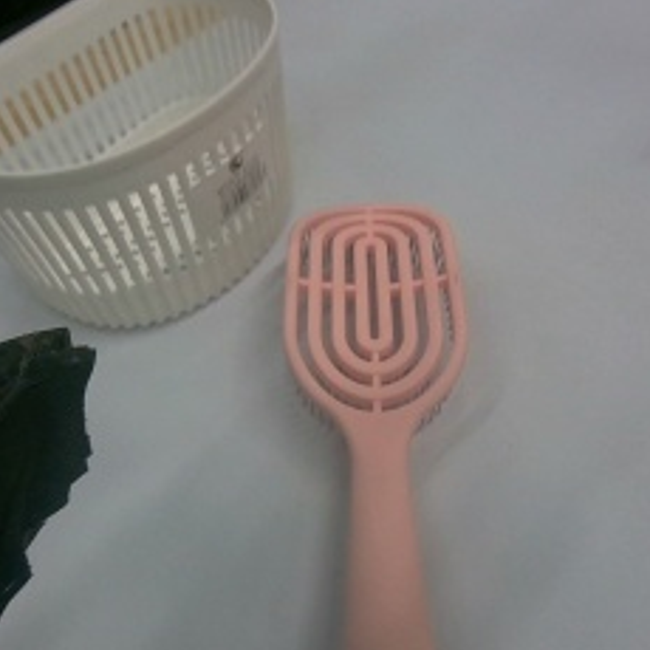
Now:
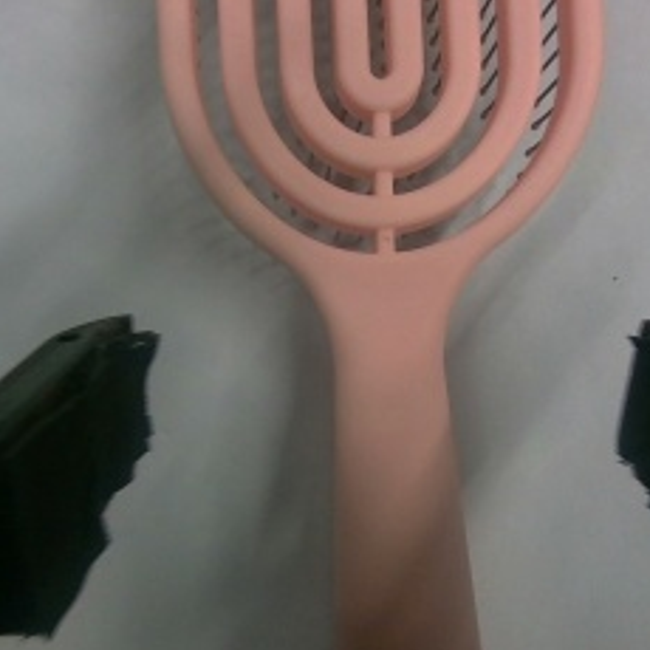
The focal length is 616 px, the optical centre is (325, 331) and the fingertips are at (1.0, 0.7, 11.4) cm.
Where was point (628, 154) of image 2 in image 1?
[512, 386]
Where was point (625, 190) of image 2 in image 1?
[513, 403]
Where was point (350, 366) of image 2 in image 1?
[359, 463]
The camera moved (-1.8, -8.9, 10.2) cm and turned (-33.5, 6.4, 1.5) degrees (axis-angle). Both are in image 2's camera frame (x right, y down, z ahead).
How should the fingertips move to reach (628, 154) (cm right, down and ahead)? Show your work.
Match in image 1: (512, 386)
Lens distortion: small
Without the rotation = (512, 386) rotated by (33.5, -6.4, -1.5) degrees = (453, -3)
Parallax in x = 453 - 628 = -175 px
Pixels from centre = 453 - 325 = 128 px
Depth = (focal length * move right - pixels from centre * move ahead) / parallax = (616 * (-1.8) - 128 * 10.2) / (-175) = (-1108.8 - 1305.6) / (-175) = -2414.4 / (-175) = 13.8 cm
Right of the camera = (x - centre x) * depth / focal length = (628 - 325) * 13.8 / 616 = 6.8 cm
Down from the camera = (y - centre y) * depth / focal length = (154 - 331) * 13.8 / 616 = -4.0 cm
From the fingertips = (right, down, depth) - fingertips = (6.8, -4.0, 13.8) - (1.0, 0.7, 11.4) = (5.8, -4.7, 2.4) cm
Is that point where the fingertips would close? no
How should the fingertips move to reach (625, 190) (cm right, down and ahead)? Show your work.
Match in image 1: (513, 403)
Lens distortion: small
Without the rotation = (513, 403) rotated by (33.5, -6.4, -1.5) degrees = (452, 18)
Parallax in x = 452 - 625 = -173 px
Pixels from centre = 452 - 325 = 127 px
Depth = (focal length * move right - pixels from centre * move ahead) / parallax = (616 * (-1.8) - 127 * 10.2) / (-173) = (-1108.8 - 1295.4) / (-173) = -2404.2 / (-173) = 13.9 cm
Right of the camera = (x - centre x) * depth / focal length = (625 - 325) * 13.9 / 616 = 6.8 cm
Down from the camera = (y - centre y) * depth / focal length = (190 - 331) * 13.9 / 616 = -3.2 cm
From the fingertips = (right, down, depth) - fingertips = (6.8, -3.2, 13.9) - (1.0, 0.7, 11.4) = (5.8, -3.9, 2.5) cm
Is that point where the fingertips would close? no
